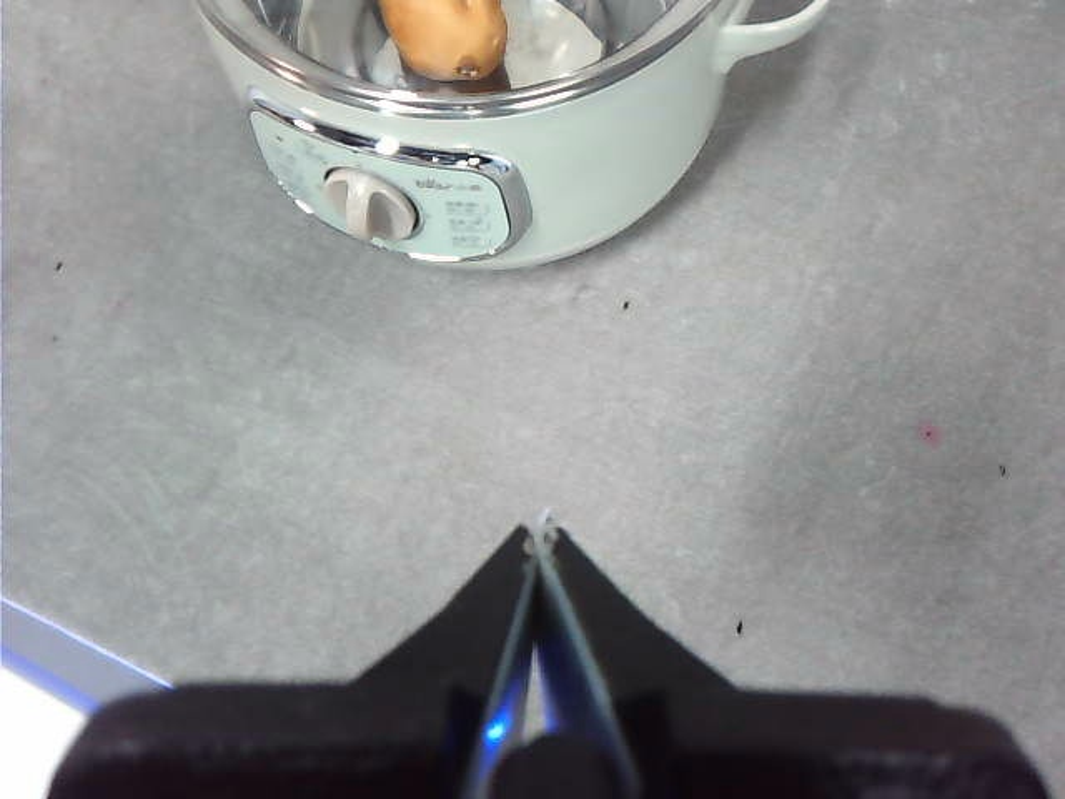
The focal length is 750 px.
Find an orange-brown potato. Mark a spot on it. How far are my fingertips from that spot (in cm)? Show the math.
Where the fingertips would meet: pixel (544, 541), depth ~ 13.4 cm
Orange-brown potato: pixel (446, 32), depth ~ 33.4 cm
Ahead = object depth - fingertip depth = 33.4 - 13.4 = 20.0 cm
Right of the fingertips ~ -4.4 cm
Down from the fingertips ~ -18.8 cm
Total distance = sqrt(ahead**2 + right**2 + down**2) = sqrt(20.0**2 + (-4.4)**2 + (-18.8)**2) = 27.8 cm
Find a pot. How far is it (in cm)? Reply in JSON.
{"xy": [549, 167], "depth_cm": 30.0}
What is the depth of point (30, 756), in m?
0.330
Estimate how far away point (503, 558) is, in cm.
11.3
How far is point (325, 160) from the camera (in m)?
0.301
